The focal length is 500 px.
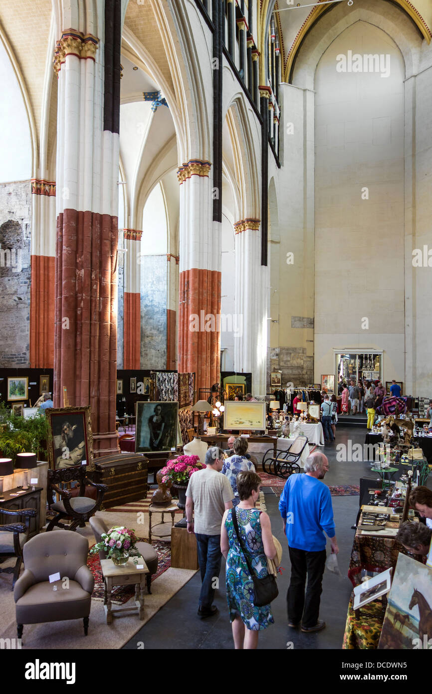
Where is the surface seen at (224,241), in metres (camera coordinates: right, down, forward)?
(0.53, -6.37, 30.19)

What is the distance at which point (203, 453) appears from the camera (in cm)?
790

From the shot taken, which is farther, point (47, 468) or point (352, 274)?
point (352, 274)

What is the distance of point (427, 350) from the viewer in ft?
75.2

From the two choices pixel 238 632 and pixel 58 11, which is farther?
pixel 58 11

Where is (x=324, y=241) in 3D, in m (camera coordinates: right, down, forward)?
(5.52, -5.37, 25.53)

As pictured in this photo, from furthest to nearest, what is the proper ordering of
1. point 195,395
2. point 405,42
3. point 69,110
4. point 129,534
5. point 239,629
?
point 405,42 > point 195,395 > point 69,110 > point 129,534 > point 239,629

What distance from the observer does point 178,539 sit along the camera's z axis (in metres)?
5.55

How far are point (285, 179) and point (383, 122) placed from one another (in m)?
5.44

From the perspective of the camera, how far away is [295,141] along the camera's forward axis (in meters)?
25.9

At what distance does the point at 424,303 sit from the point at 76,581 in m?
22.0

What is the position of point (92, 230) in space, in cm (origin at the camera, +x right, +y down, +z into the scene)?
(-216, -203, 874)

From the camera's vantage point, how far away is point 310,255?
84.2 ft

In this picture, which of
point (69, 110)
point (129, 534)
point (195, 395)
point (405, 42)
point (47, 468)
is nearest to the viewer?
point (129, 534)

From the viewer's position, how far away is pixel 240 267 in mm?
20953

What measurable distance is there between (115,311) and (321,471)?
5.92 metres

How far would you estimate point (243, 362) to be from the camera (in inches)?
797

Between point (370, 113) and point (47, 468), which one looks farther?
point (370, 113)

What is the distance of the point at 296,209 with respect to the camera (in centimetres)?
2581

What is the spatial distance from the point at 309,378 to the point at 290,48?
16.9 meters

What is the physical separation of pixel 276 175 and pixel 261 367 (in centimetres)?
1016

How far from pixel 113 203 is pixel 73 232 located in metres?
0.97

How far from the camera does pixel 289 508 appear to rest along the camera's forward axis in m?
4.11
